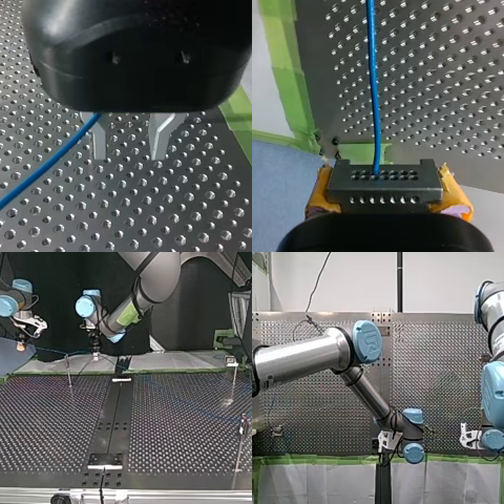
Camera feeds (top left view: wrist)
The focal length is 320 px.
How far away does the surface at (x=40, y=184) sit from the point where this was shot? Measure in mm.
294 mm from the camera.
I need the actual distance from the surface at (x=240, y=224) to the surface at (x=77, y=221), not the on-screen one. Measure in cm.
~14.2 cm
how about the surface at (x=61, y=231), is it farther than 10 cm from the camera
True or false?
True.
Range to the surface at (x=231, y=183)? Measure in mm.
Estimated at 313 mm.
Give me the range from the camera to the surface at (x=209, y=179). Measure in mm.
314 mm, roughly.
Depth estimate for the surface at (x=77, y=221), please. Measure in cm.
Roughly 27.1 cm from the viewpoint.
